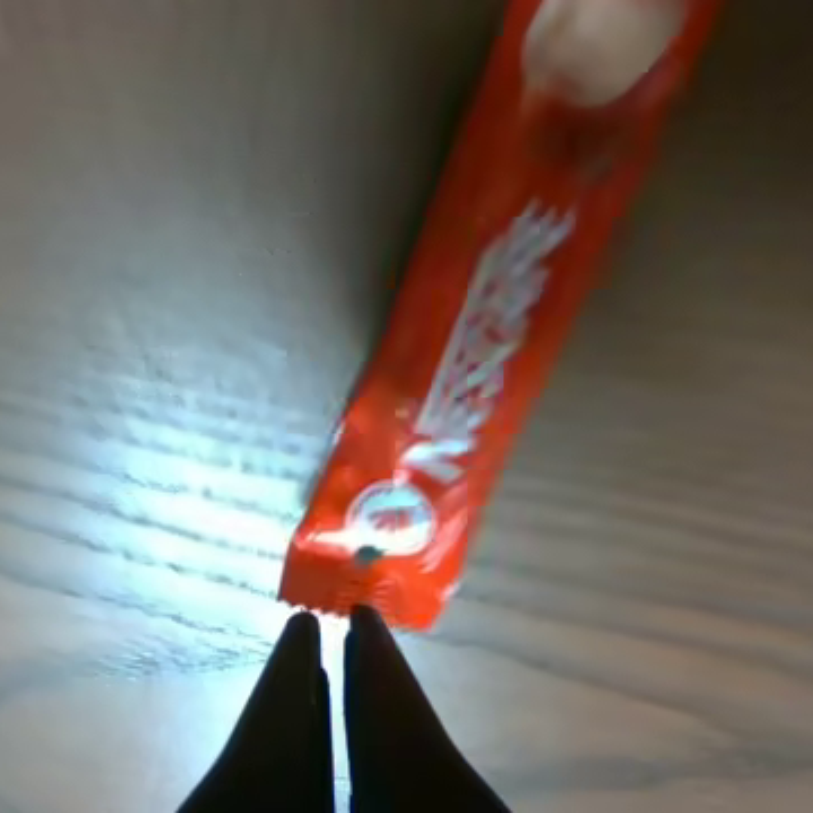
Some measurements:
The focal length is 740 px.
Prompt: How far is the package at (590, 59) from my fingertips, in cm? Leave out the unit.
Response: 9.6

